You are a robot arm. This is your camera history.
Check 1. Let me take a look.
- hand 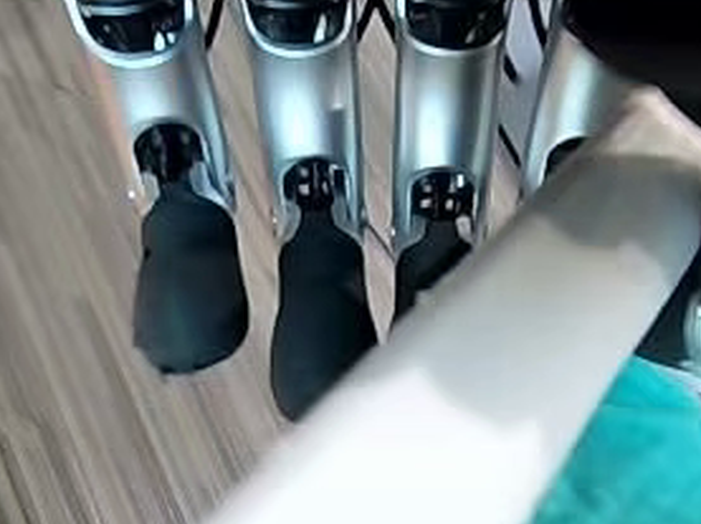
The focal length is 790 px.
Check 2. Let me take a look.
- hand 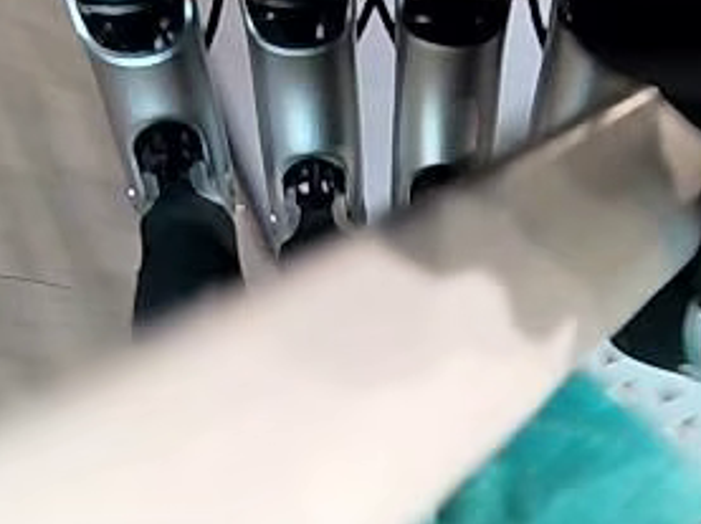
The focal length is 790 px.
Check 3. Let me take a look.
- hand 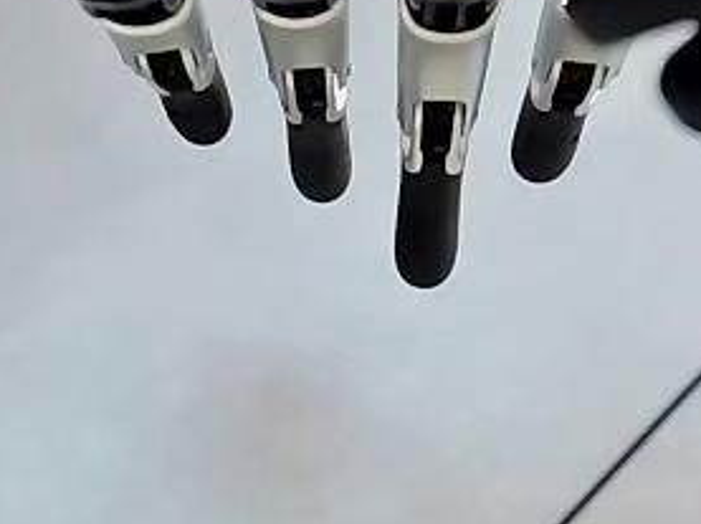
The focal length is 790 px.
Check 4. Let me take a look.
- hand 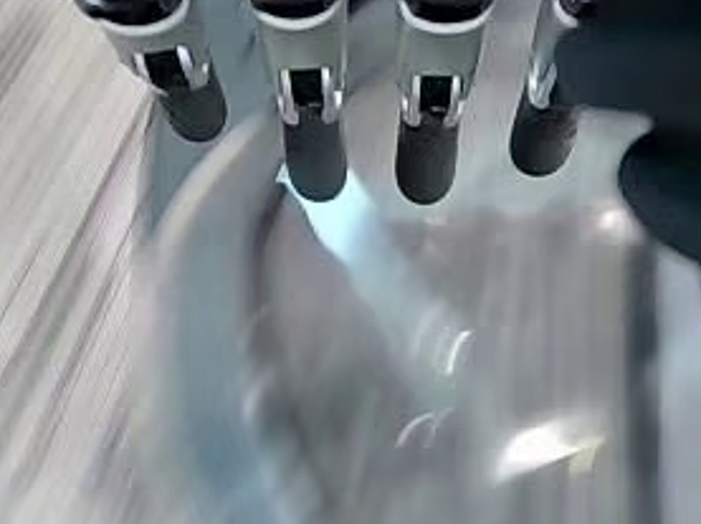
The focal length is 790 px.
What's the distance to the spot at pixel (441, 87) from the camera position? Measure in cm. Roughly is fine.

16 cm

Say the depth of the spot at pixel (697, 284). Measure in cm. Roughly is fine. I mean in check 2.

9 cm

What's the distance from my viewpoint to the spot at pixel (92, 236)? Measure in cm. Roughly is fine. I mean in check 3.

69 cm

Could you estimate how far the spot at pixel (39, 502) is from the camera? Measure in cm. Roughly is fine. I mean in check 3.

60 cm

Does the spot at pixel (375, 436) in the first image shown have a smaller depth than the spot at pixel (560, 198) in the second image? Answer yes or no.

Yes

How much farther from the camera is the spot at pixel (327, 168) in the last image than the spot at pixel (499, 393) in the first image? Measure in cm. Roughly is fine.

12 cm

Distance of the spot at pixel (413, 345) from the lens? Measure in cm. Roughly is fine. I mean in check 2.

8 cm

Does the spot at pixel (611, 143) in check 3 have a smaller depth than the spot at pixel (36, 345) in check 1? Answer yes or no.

Yes

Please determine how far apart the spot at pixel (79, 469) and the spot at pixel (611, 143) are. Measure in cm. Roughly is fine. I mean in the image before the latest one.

48 cm

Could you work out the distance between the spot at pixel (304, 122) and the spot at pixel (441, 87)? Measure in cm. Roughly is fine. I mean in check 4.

3 cm

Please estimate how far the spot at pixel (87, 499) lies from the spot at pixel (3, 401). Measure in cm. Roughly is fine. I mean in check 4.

9 cm

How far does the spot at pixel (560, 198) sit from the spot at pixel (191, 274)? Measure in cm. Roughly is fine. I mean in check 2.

5 cm

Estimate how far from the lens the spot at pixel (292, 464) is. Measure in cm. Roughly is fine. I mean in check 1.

6 cm

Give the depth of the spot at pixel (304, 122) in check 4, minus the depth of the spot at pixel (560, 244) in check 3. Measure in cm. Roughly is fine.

-43 cm

